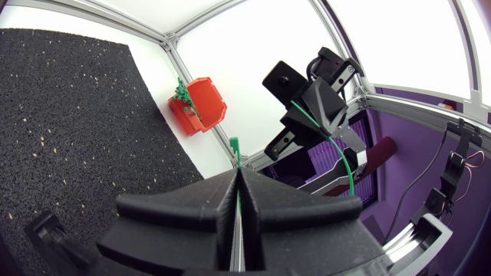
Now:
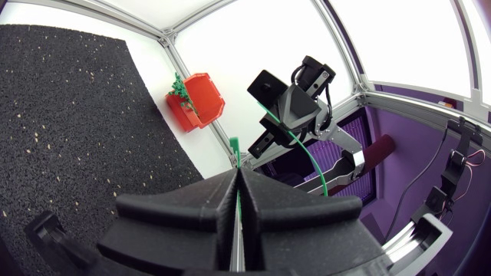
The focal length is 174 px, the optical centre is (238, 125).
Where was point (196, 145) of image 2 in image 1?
[199, 148]
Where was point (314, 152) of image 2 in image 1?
[316, 155]
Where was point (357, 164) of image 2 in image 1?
[360, 164]
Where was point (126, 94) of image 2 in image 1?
[129, 99]
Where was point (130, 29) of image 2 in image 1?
[132, 34]
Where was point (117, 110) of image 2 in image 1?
[121, 114]
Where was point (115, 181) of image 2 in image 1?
[120, 184]
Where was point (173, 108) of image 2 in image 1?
[175, 112]
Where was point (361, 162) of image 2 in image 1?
[364, 162]
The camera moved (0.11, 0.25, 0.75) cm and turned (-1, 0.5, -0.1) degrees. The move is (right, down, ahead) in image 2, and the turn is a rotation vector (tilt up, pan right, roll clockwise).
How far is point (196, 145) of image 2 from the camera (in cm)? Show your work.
Same point in image 1: (199, 148)
Lens distortion: small
Corrected for the turn = (199, 148) rotated by (1, -0.5, 0.1) degrees = (197, 145)
Parallax in x = 197 - 196 = 1 px, too small to triangulate
Depth ≈ 55.1 cm
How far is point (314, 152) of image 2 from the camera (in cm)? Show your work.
Same point in image 1: (316, 155)
Lens distortion: too large to triangulate
Depth ≈ 268.9 cm
